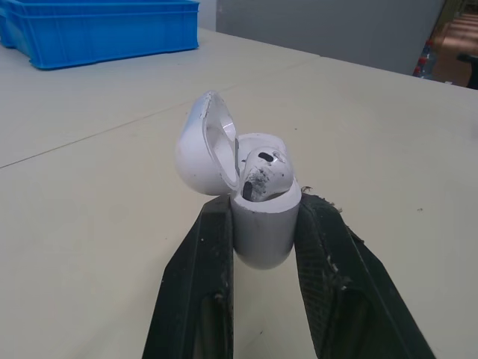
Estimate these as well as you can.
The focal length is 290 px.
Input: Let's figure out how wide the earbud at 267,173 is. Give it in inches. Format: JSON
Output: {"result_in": 0.5}
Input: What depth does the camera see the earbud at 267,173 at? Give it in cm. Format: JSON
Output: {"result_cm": 7.6}
